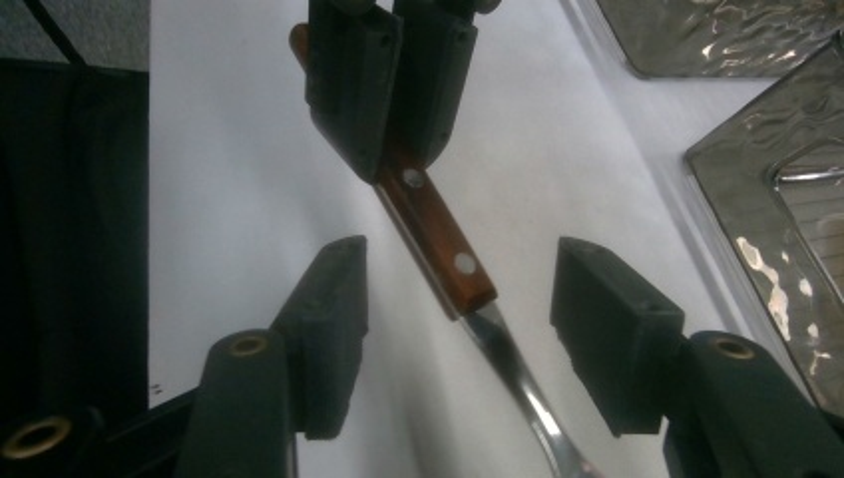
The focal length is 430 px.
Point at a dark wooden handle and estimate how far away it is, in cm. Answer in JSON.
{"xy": [460, 283], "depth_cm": 10.2}
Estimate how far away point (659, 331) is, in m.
0.07
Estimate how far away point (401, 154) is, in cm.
11.8
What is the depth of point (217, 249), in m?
0.14
